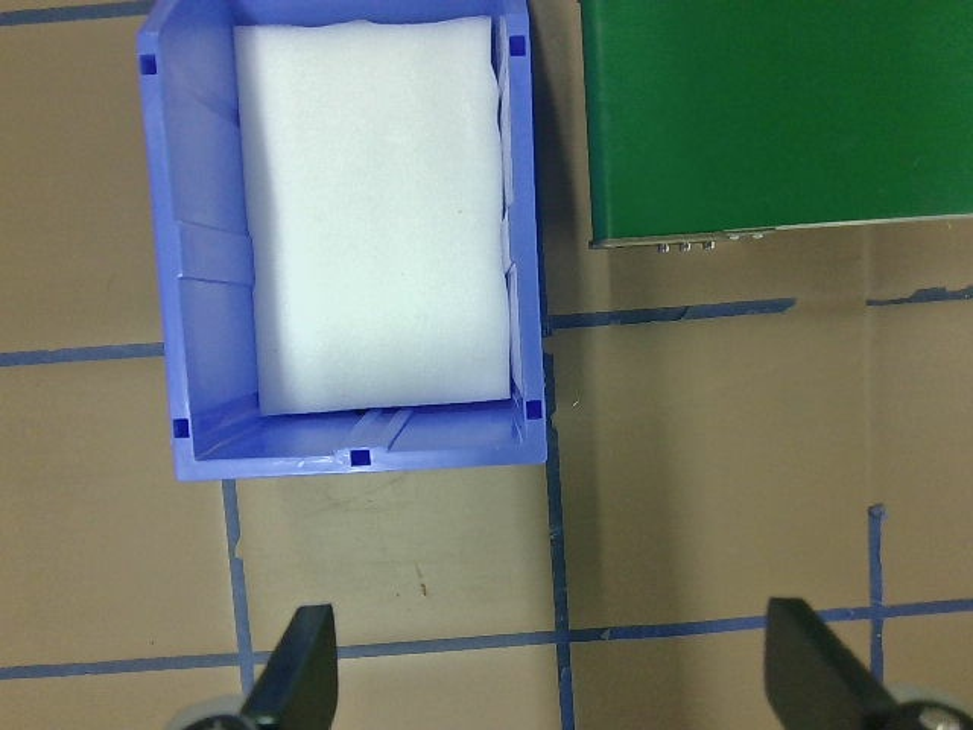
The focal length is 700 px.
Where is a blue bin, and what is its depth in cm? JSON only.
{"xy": [224, 440], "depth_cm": 42.0}
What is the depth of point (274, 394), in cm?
48.2
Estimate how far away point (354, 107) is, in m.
0.47
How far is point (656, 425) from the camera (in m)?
0.52
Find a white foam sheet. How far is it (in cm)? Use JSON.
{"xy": [373, 175], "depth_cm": 47.2}
